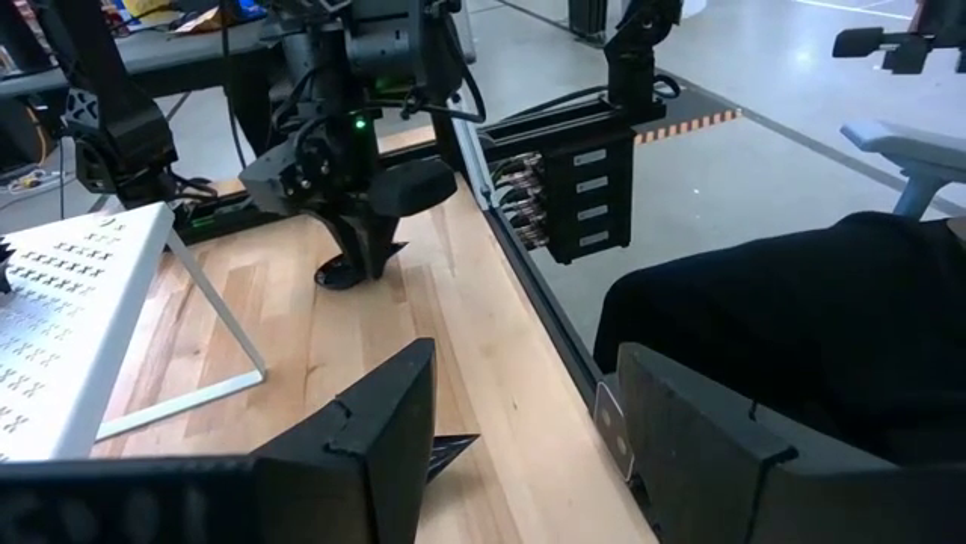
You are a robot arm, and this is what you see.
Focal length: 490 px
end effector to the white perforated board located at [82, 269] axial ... 5 inches.
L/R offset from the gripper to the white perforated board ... Left by 9 inches.
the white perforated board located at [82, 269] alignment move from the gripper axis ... Left by 9 inches, down by 1 inch.
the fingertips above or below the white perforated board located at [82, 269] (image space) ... Below.
